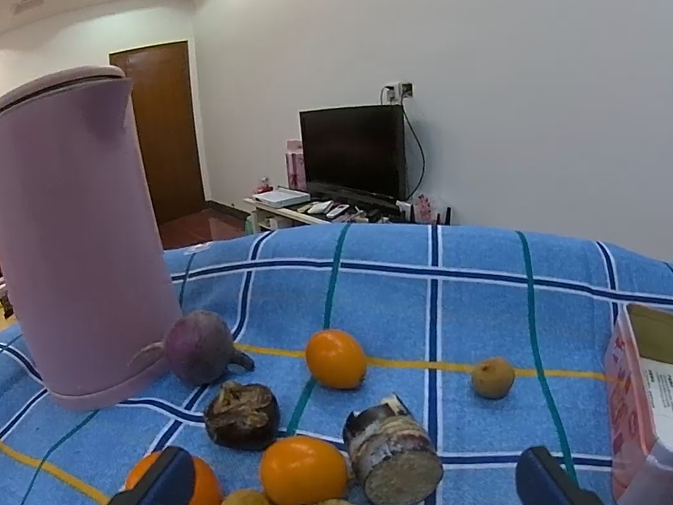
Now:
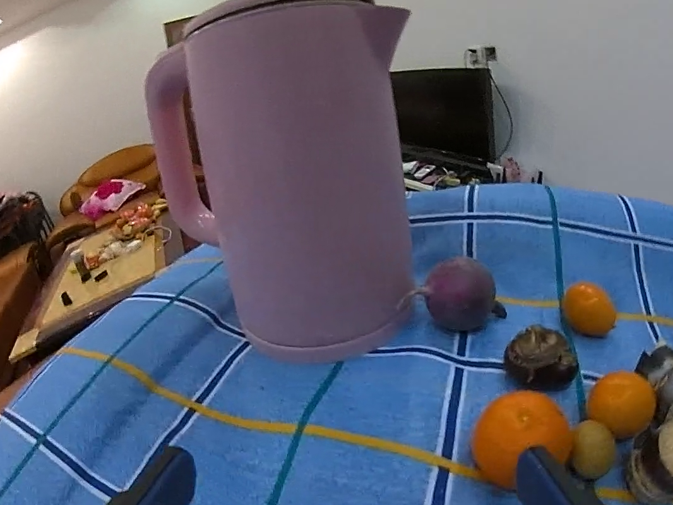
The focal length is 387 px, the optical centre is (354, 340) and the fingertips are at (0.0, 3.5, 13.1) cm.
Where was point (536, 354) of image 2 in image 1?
[222, 412]
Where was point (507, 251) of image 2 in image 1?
[280, 299]
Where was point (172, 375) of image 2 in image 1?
out of view
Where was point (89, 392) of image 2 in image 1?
out of view
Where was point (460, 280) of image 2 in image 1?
[181, 337]
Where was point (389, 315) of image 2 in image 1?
[136, 368]
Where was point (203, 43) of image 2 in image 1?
out of view
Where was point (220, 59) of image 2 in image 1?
out of view
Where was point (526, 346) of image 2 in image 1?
[216, 404]
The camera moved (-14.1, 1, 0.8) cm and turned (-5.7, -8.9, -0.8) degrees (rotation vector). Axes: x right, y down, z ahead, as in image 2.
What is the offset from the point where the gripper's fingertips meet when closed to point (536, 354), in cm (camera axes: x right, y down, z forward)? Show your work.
Match in image 1: (222, 412)
Lens distortion: too large to triangulate
Depth ≈ 19.9 cm
Right of the camera ≈ 10.2 cm
Down from the camera ≈ 0.8 cm
From the fingertips = (right, down, depth) - fingertips = (10.2, 0.8, 19.9) - (0.0, 3.5, 13.1) = (10.2, -2.7, 6.8) cm
If I closed now, would that point be between the fingertips? no
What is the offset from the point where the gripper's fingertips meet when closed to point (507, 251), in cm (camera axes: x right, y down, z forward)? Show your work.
Match in image 1: (280, 299)
Lens distortion: too large to triangulate
Depth ≈ 30.1 cm
Right of the camera ≈ 12.9 cm
Down from the camera ≈ -7.4 cm
From the fingertips = (right, down, depth) - fingertips = (12.9, -7.4, 30.1) - (0.0, 3.5, 13.1) = (12.9, -10.9, 17.0) cm
If I closed now, would that point be between the fingertips? no
